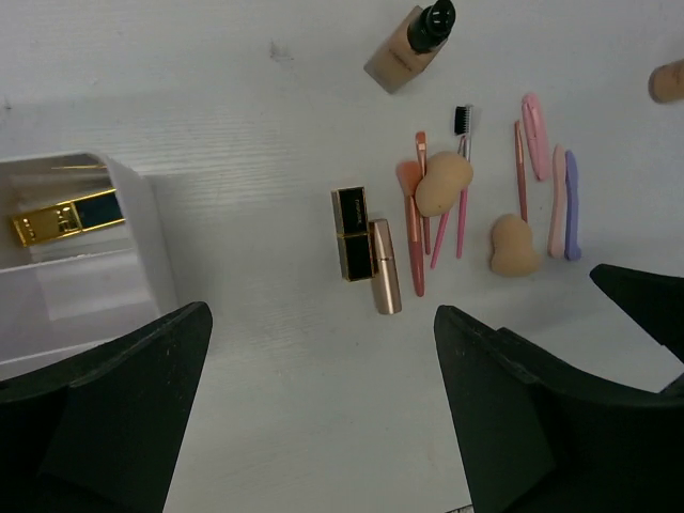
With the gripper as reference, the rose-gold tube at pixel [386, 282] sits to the right.
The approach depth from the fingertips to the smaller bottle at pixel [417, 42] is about 19.5 centimetres.
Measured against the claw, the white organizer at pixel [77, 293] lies left.
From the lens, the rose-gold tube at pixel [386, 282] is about 34.6 centimetres away.
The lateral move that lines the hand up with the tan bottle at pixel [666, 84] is 31.0 centimetres right.
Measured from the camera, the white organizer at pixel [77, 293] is 30.7 centimetres away.
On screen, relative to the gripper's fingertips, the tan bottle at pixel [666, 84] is higher.
